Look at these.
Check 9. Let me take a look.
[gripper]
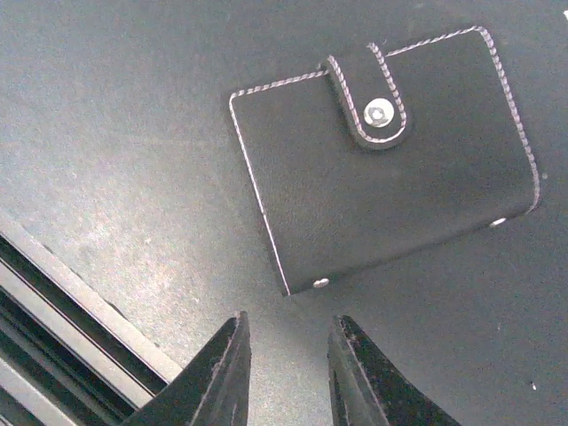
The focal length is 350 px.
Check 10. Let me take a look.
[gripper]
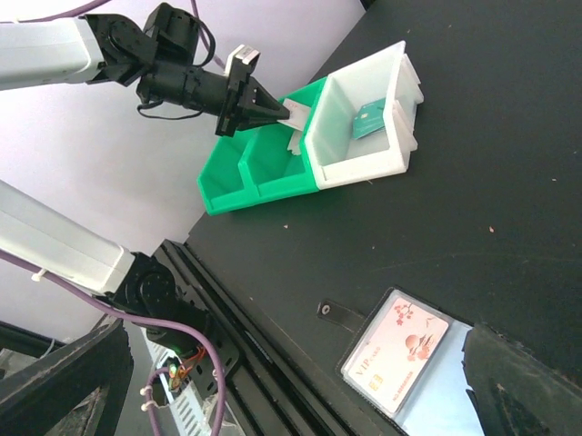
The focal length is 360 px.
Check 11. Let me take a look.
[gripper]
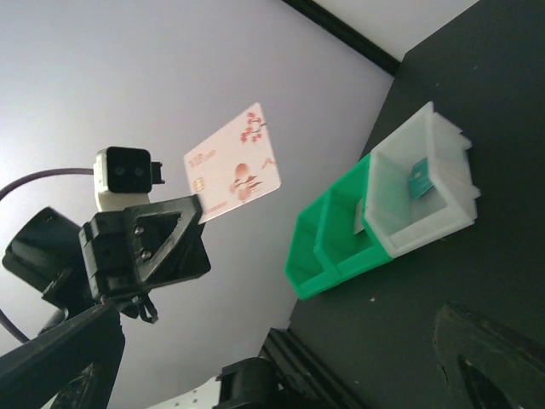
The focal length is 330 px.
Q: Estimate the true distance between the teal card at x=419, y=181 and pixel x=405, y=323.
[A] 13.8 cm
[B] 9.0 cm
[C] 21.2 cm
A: C
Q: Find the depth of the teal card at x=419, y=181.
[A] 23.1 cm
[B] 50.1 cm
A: B
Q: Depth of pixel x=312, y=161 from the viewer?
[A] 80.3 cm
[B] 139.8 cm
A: A
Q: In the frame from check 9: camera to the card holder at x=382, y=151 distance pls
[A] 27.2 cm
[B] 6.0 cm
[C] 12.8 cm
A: C
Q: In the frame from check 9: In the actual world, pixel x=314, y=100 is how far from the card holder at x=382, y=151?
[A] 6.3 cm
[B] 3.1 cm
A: B
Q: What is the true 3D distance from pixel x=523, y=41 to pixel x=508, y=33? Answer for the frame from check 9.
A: 0.7 cm
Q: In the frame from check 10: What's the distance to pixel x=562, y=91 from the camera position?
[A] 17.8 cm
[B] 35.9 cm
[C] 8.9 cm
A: B
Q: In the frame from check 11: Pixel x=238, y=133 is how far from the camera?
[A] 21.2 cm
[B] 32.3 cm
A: A
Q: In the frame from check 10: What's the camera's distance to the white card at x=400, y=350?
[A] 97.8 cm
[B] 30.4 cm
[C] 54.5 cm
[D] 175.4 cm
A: B
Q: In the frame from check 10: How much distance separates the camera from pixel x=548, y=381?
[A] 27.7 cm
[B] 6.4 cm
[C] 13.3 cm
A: B
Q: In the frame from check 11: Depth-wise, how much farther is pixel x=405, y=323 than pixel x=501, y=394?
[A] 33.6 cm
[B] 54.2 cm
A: A
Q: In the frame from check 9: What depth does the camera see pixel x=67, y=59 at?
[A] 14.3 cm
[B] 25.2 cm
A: A
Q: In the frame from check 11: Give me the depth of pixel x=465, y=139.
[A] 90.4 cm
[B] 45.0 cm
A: B
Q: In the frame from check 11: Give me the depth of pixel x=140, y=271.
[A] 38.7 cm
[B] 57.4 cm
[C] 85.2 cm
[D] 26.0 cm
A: D
